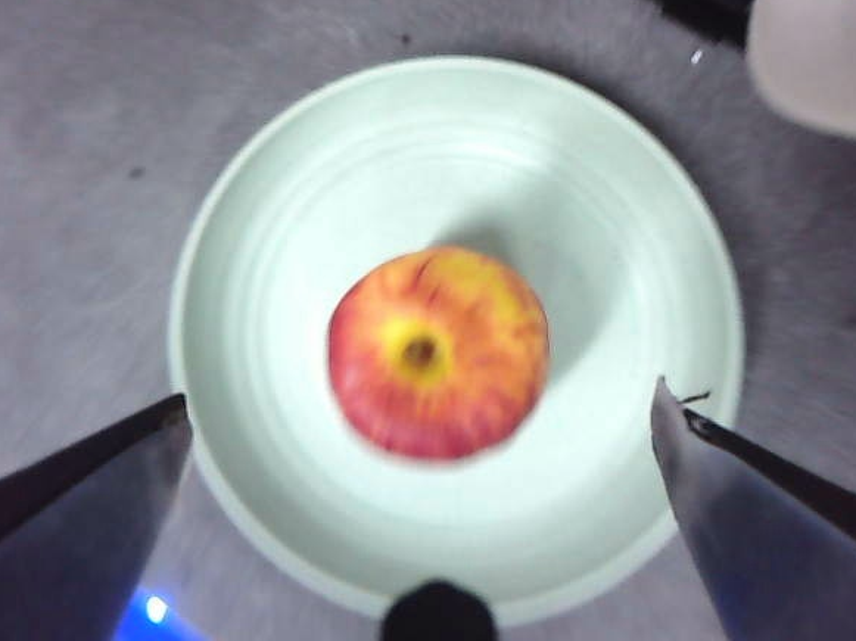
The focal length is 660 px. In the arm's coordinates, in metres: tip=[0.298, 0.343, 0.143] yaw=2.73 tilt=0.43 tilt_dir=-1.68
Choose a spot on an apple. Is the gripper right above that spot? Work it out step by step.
Apple: pixel (438, 338)
Spot straight below the gripper: (452, 386)
Error right in the picture: about -0.004 m
Error up in the picture: about 0.014 m
Picture right, in the arm's axes = (cos(yaw), sin(yaw)) = (cos(2.73), sin(2.73)) = (-0.916, 0.400)
Picture up, in the arm's axes = (-sin(yaw), cos(yaw)) = (-0.400, -0.916)
Move = error right * picture right + error up * picture up = -0.004 * (-0.916, 0.400) + 0.014 * (-0.400, -0.916) = (-0.002, -0.014) m
New position = tip + move = (0.298, 0.343) + (-0.002, -0.014) = (0.296, 0.329) m
Distance to move = sqrt((-0.002)^2 + (-0.014)^2) = 0.014 m
Lined up (within 0.02 m)? 0.014 < 0.02, so yes
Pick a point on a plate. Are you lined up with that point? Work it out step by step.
Plate: pixel (497, 158)
Spot straight below the gripper: (452, 386)
Error right in the picture: about 0.011 m
Error up in the picture: about 0.078 m
Picture right, in the arm's axes = (cos(yaw), sin(yaw)) = (cos(2.73), sin(2.73)) = (-0.916, 0.400)
Picture up, in the arm's axes = (-sin(yaw), cos(yaw)) = (-0.400, -0.916)
Move = error right * picture right + error up * picture up = 0.011 * (-0.916, 0.400) + 0.078 * (-0.400, -0.916) = (-0.041, -0.067) m
New position = tip + move = (0.298, 0.343) + (-0.041, -0.067) = (0.257, 0.276) m
Distance to move = sqrt((-0.041)^2 + (-0.067)^2) = 0.079 m
Lined up (within 0.02 m)? 0.079 >= 0.02, so no
